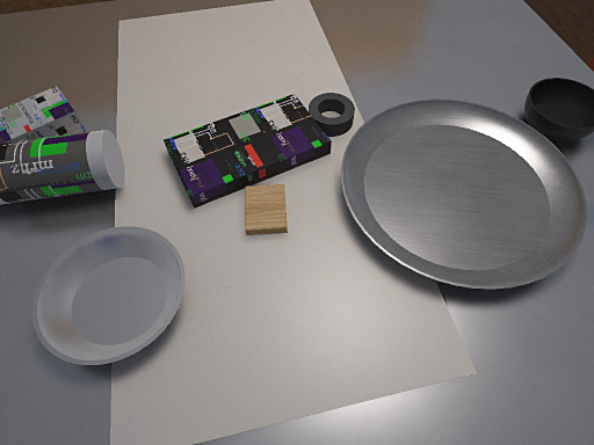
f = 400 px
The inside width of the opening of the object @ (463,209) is 24 cm.
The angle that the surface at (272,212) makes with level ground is 0°.
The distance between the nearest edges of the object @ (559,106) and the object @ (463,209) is 1 cm.
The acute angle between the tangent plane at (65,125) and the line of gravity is 0°.
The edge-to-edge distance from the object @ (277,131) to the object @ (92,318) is 5 cm.
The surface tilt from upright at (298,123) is 90°.
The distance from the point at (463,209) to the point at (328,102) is 20 cm.
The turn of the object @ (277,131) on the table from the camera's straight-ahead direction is 63°.
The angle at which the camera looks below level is 57°.
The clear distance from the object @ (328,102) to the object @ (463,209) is 2 cm.
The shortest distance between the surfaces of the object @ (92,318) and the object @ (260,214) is 7 cm.
